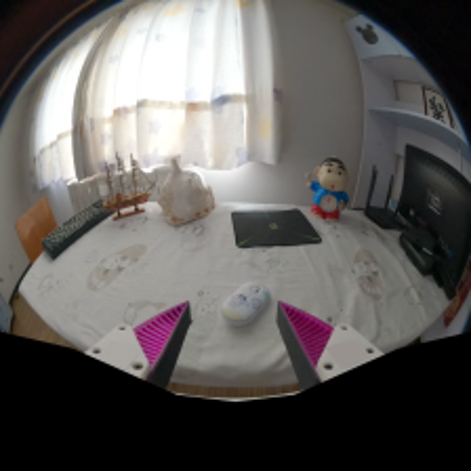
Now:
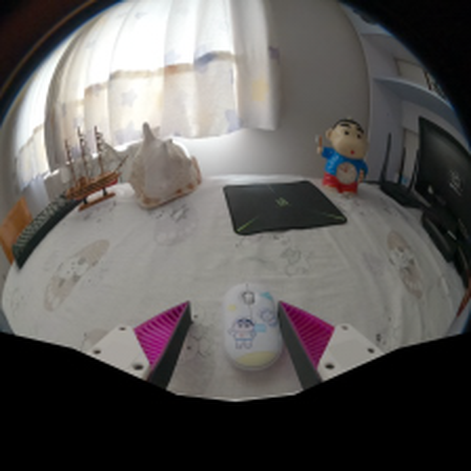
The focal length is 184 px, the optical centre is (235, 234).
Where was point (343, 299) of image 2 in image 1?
[304, 291]
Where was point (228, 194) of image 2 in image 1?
[234, 218]
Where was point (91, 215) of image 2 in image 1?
[126, 225]
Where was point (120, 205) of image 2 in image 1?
[151, 220]
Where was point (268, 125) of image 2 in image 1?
[270, 160]
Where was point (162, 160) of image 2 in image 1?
[188, 191]
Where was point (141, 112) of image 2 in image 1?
[165, 140]
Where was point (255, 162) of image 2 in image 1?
[258, 192]
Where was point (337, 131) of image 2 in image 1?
[322, 169]
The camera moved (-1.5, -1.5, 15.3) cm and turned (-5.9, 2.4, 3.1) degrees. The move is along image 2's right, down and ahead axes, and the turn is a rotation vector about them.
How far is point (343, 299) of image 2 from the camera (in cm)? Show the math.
Match in image 1: (304, 291)
Lens distortion: too large to triangulate
Depth ≈ 20.6 cm
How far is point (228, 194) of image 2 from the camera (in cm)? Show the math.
Match in image 1: (234, 218)
Lens distortion: small
Corrected for the turn = (234, 218) rotated by (5.9, -2.4, -3.1) degrees = (225, 199)
Shift in y = 199 − 194 = 5 px, too small to triangulate
Depth ≈ 43.0 cm
